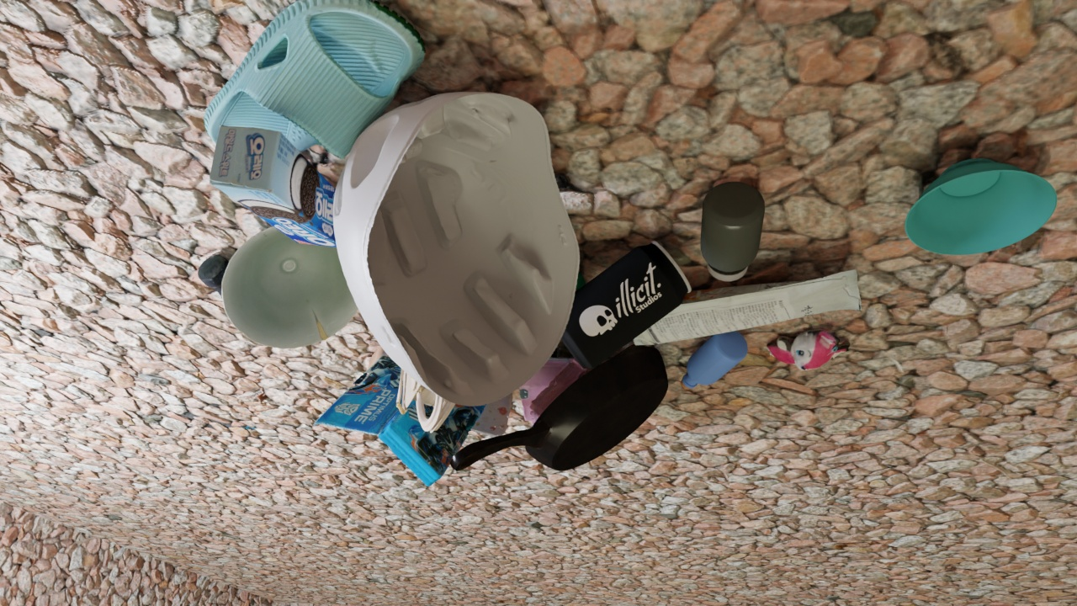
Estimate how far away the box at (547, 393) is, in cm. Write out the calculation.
Edge pixels: (576, 361), (523, 416)
Real size: about 11.2 cm
Size in pixels = sqrt((576 - 523)^2 + (416 - 361)^2) = 76 px
Focal length: about 770 px
Distance from the camera = focal length * real size / size in pixels = 770 * 11.2 / 76 = 113.5 cm
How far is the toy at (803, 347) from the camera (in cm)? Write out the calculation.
Edge pixels: (774, 357), (848, 341)
Real size: about 9.7 cm
Size in pixels = sqrt((848 - 774)^2 + (357 - 341)^2) = 76 px
Distance from the camera = focal length * real size / size in pixels = 770 * 9.7 / 76 = 98.3 cm
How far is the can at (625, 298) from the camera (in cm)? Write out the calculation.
Edge pixels: (564, 346), (675, 261)
Real size: about 15.4 cm
Size in pixels = sqrt((675 - 564)^2 + (346 - 261)^2) = 140 px
Distance from the camera = focal length * real size / size in pixels = 770 * 15.4 / 140 = 84.7 cm
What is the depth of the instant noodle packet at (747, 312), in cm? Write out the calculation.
Edge pixels: (636, 337), (861, 299)
Real size: about 26.8 cm
Size in pixels = sqrt((861 - 636)^2 + (337 - 299)^2) = 228 px
Distance from the camera = focal length * real size / size in pixels = 770 * 26.8 / 228 = 90.5 cm
